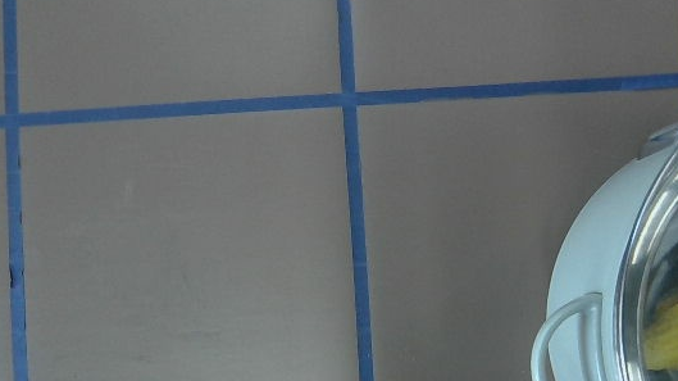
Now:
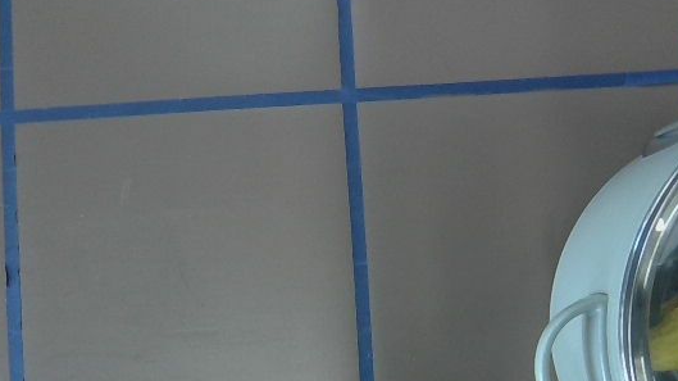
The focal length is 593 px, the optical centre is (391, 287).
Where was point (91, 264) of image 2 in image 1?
[94, 266]
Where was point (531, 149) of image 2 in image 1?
[528, 152]
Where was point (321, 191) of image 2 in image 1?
[321, 194]
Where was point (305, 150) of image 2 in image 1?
[306, 153]
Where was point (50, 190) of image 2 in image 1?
[54, 192]
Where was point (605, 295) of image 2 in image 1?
[600, 294]
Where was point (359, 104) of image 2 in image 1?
[359, 108]
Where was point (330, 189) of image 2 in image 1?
[330, 191]
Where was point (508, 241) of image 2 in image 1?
[505, 243]
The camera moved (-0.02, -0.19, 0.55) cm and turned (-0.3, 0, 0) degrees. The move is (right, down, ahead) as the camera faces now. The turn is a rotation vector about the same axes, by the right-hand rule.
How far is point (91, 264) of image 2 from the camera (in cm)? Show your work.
In image 1: (94, 266)
Lens distortion: small
With the camera's turn undone = (94, 266) rotated by (0.3, 0, 0) degrees = (94, 263)
Disparity in x = 94 − 91 = 3 px, too small to triangulate
Estimated depth ≈ 41.0 cm
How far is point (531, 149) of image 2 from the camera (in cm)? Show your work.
In image 1: (528, 152)
Lens distortion: small
With the camera's turn undone = (528, 152) rotated by (0.3, 0, 0) degrees = (528, 149)
Disparity in x = 528 − 531 = -3 px, too small to triangulate
Estimated depth ≈ 41.1 cm
